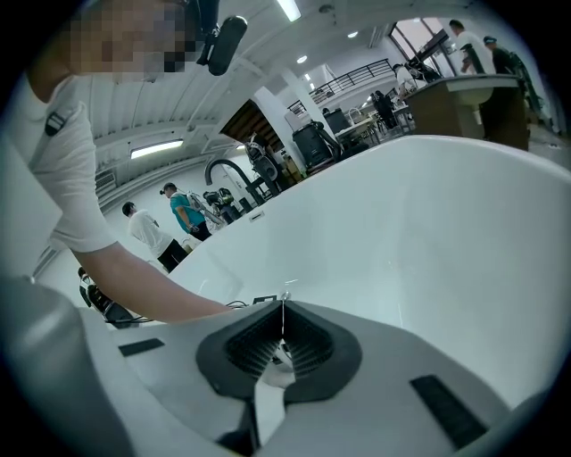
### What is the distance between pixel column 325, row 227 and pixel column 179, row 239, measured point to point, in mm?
Best guess: 3475 mm.

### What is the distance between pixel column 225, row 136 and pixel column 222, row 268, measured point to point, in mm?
Best guess: 4090 mm.

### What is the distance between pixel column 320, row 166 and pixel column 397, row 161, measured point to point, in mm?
Best guess: 2766 mm.

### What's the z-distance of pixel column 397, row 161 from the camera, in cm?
Somewhere near 36 cm.

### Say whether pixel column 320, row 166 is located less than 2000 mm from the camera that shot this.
Nope.

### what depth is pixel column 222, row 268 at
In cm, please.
That's 105 cm.

